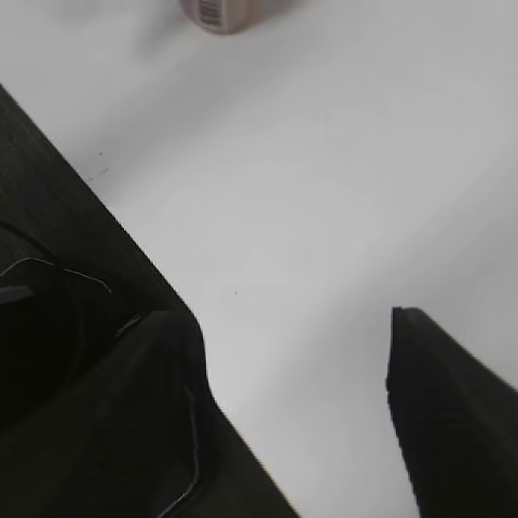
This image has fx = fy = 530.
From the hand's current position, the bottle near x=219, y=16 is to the left.
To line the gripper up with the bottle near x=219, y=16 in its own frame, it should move 4.7 cm left and 5.9 cm up.
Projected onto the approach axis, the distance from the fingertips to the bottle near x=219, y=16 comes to 37.8 cm.
